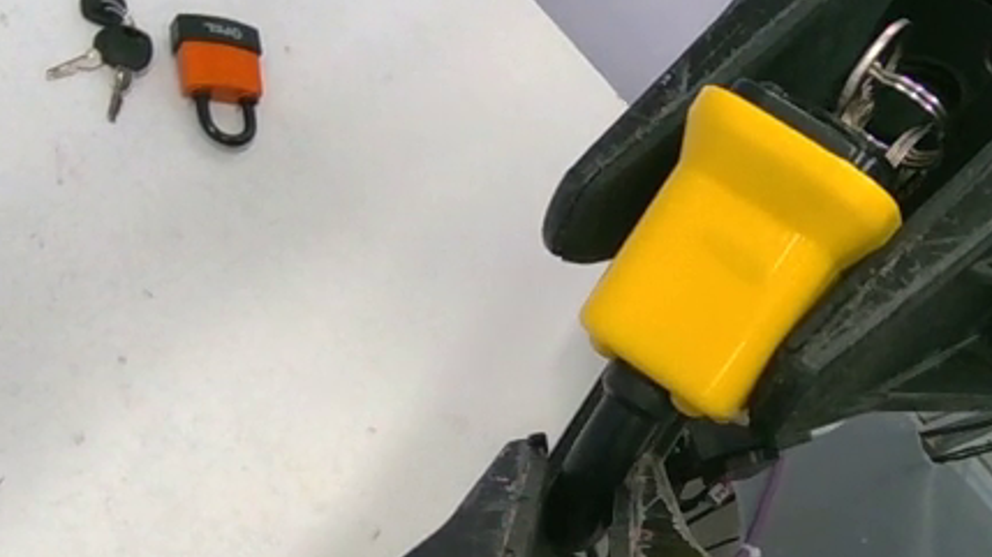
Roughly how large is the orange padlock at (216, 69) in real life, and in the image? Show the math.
True size ≈ 6.7 cm
Edges: (216, 17), (216, 139)
Size in pixels = 139 - 17 = 122 px
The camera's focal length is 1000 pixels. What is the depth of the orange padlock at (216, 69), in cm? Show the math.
Distance from the camera = focal length * true size / size in pixels = 1000 * 6.7 / 122 = 54.9 cm
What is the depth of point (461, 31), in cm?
70.4
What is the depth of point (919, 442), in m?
0.89
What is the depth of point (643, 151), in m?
0.14
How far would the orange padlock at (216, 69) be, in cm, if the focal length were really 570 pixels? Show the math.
Distance from the camera = focal length * true size / size in pixels = 570 * 6.7 / 122 = 31.3 cm
